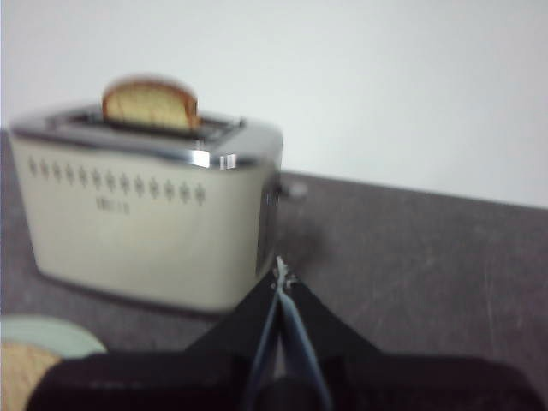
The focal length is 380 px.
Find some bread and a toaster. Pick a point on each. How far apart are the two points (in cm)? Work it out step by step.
Bread: at (139, 102), depth ≈ 35.3 cm
Toaster: at (158, 216), depth ≈ 33.7 cm
Gap in the image plane ≈ 10.6 cm
Depth gap = 35.3 − 33.7 = 1.6 cm
Total distance = √(gap in the image plane² + depth gap²) = √(10.6² + 1.6²) = 10.7 cm
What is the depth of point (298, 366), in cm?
9.5
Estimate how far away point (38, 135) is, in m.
0.332
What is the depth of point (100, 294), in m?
0.397
